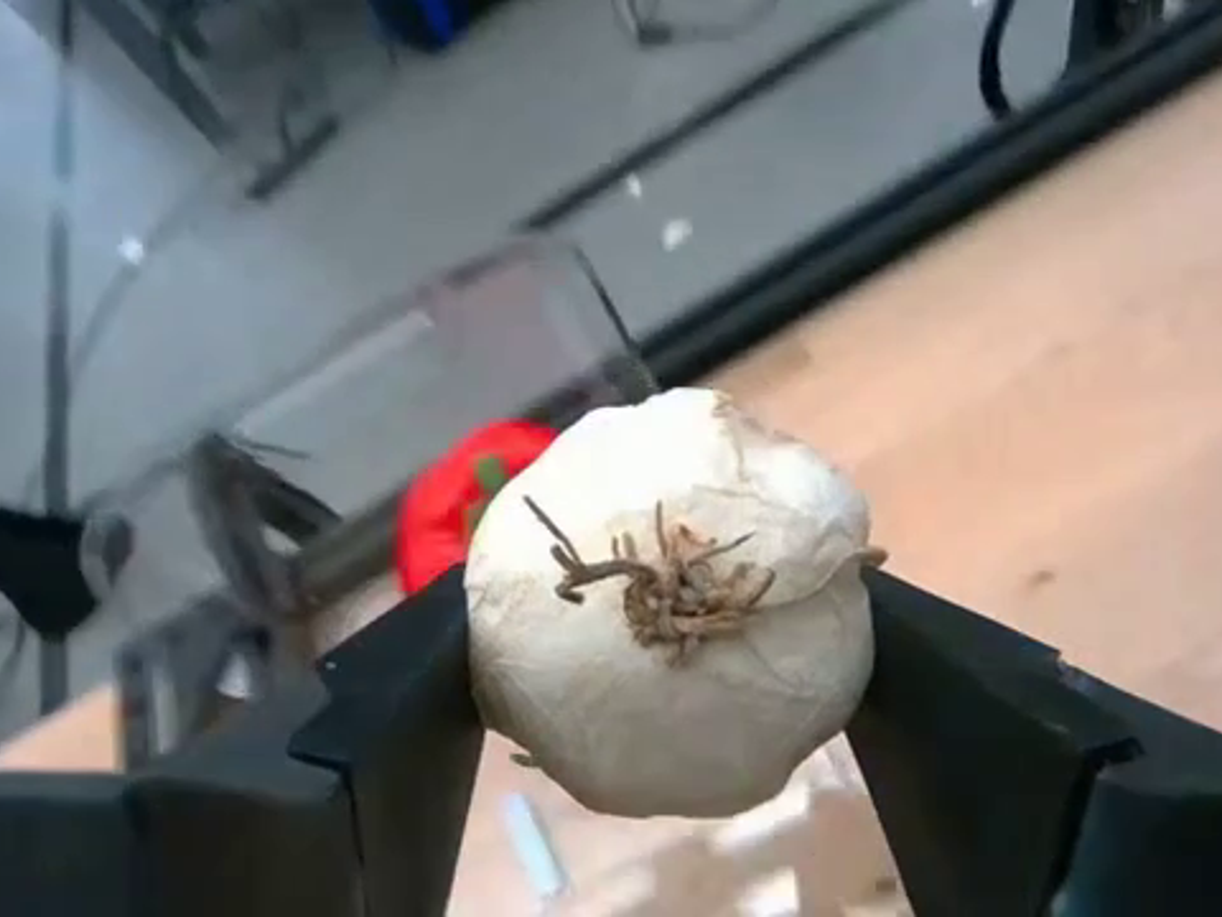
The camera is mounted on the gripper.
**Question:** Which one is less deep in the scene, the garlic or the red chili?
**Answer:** the garlic

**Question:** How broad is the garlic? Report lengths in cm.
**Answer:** 4.4 cm

